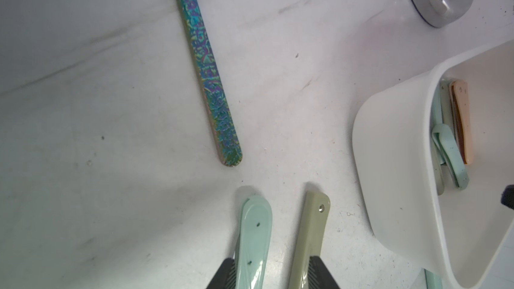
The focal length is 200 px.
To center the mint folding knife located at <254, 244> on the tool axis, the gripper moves 0.006 metres left and 0.023 metres down.
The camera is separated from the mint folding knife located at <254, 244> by 0.133 metres.
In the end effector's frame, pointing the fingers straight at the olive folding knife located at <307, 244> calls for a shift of 0.031 metres right and 0.033 metres down.
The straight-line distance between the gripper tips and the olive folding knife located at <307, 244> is 0.060 metres.
